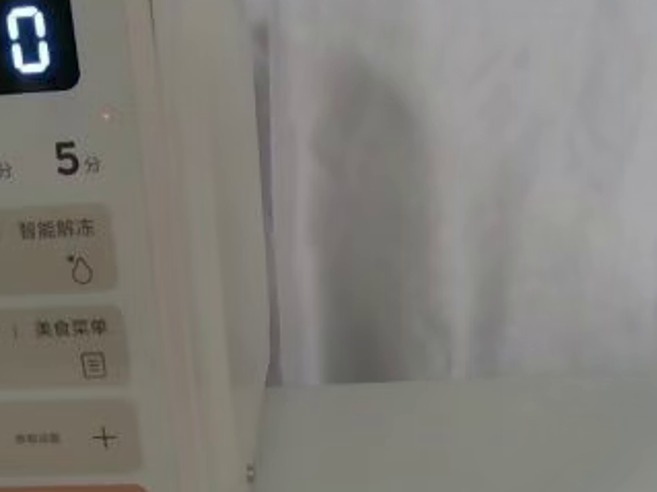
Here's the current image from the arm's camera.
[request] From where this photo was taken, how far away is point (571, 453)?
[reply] 41.6 cm from the camera.
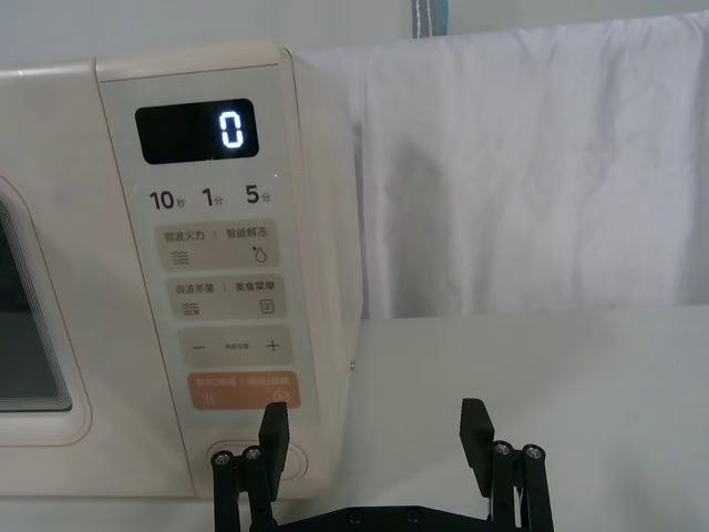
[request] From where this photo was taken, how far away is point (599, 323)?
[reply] 45.3 cm from the camera.
